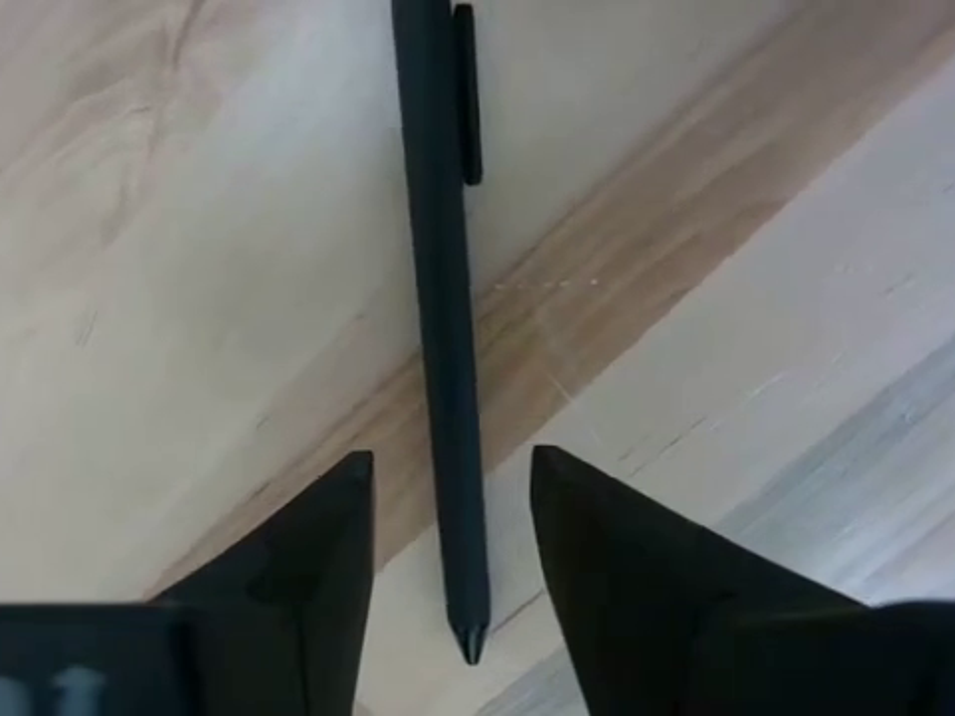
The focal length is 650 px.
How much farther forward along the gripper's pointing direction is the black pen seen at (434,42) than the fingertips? around 1.1 inches
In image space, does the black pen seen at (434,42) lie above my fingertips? yes
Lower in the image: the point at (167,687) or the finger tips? the point at (167,687)
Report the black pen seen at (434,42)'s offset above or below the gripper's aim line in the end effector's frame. up by 2.8 inches
